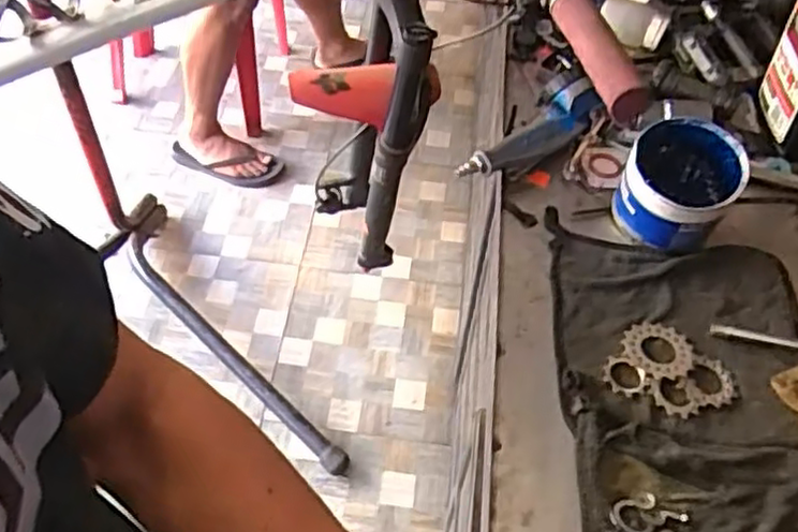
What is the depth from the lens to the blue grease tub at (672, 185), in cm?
70.4
